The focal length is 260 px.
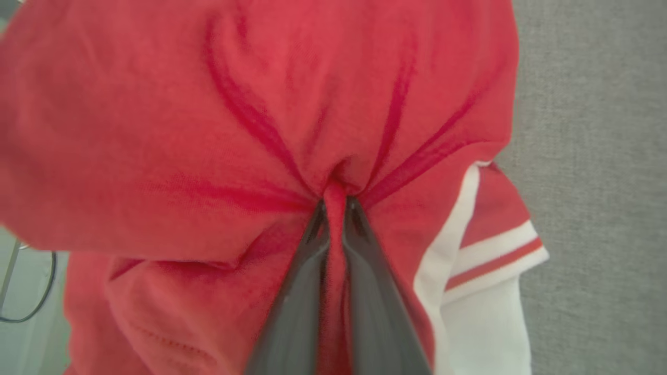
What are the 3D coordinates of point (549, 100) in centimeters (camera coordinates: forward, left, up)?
(10.9, -9.5, 4.4)

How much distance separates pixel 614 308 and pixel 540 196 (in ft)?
0.171

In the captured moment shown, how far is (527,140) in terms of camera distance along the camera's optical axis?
108 millimetres

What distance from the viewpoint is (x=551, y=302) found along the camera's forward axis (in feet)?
0.322

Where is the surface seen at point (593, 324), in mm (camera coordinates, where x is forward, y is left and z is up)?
(95, -102, -50)

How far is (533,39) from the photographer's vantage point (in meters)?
0.115

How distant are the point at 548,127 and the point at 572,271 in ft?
0.200

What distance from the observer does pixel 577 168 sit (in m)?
0.103

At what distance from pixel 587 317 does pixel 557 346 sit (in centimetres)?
1.6

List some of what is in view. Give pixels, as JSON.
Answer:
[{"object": "red-and-white shirt", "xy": [250, 104]}, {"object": "white sleeve", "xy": [490, 312]}]

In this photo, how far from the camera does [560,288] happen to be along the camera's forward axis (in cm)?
9.8

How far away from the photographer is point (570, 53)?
111 mm

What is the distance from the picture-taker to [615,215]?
9.8 cm

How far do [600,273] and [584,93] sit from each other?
0.255 ft

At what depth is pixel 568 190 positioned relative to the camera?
0.335ft
